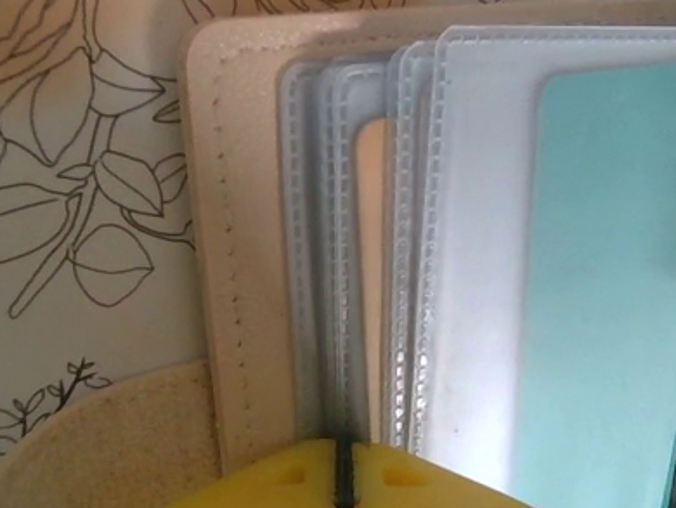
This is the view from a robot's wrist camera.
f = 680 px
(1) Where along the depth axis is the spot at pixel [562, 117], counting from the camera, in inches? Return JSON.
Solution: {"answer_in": 3.4}
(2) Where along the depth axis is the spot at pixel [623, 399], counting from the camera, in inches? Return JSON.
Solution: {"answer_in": 4.3}
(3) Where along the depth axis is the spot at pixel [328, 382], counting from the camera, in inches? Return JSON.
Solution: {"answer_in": 3.5}
